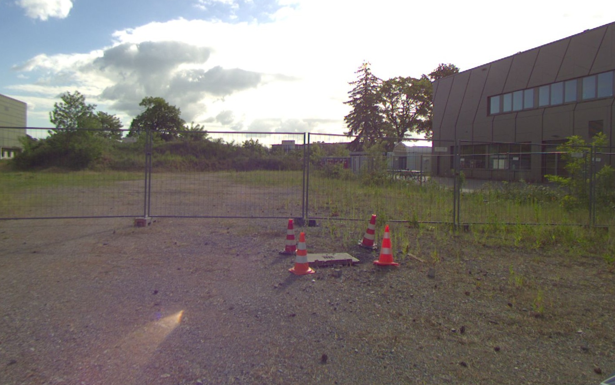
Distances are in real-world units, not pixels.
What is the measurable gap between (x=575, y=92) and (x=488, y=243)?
110ft

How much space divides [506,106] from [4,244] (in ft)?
130

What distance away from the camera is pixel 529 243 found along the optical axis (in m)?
8.68

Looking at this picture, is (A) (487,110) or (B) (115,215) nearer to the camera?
(B) (115,215)

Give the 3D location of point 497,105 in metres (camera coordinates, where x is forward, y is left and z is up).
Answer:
(41.77, -16.79, 7.57)

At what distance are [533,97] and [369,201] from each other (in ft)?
98.0

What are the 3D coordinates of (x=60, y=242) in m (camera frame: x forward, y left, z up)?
(7.09, 4.11, -0.82)

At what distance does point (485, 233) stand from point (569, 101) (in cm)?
2848

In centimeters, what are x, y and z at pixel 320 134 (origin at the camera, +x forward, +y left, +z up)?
(999, -27, 126)

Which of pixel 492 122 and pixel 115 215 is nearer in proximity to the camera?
pixel 115 215

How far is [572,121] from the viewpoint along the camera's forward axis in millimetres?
32540

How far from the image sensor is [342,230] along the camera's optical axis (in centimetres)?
894

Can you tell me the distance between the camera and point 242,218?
1052 cm

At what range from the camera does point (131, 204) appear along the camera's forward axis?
43.0 ft

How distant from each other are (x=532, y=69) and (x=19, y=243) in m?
37.5

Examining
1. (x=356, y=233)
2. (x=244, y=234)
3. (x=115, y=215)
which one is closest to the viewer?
(x=244, y=234)

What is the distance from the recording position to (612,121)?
2984 cm

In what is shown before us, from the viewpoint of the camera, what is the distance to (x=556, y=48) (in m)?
33.6

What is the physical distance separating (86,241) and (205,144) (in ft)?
193

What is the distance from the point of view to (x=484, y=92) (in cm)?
4138

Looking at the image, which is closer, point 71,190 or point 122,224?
point 122,224

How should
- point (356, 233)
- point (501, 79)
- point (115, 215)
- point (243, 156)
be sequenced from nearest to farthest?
point (356, 233) → point (115, 215) → point (501, 79) → point (243, 156)

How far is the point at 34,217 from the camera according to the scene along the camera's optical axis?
28.8 feet
